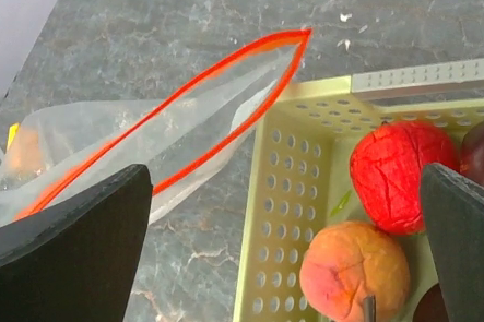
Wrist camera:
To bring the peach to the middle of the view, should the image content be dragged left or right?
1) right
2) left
2

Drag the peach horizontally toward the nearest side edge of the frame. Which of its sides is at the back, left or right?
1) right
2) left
2

